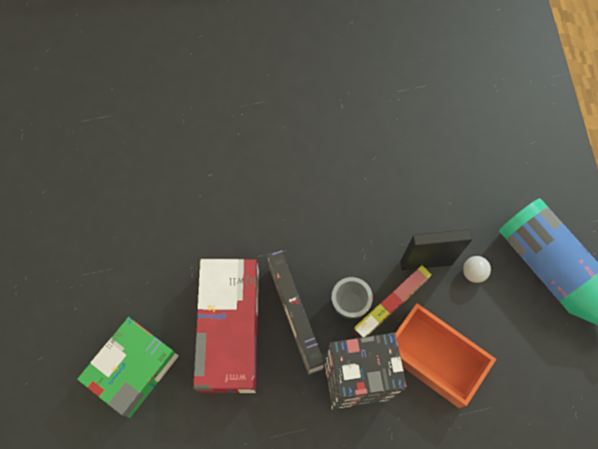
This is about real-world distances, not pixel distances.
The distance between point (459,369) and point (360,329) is 0.14 m.
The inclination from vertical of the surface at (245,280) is 90 degrees.
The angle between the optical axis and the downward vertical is 20 degrees.
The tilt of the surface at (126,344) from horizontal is 0 degrees.
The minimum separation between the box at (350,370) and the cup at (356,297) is 0.05 m.
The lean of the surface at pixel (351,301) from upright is 90 degrees.
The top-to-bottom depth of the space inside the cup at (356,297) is 0.03 m.
